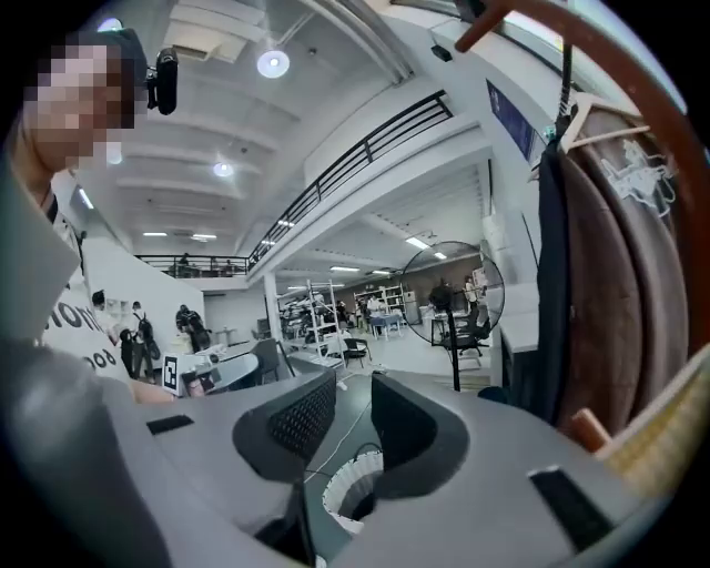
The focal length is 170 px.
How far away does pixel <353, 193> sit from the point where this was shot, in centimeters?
217.8

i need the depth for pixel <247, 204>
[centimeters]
527.5

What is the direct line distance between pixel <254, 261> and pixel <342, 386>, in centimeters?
555.8

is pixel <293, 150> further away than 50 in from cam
yes

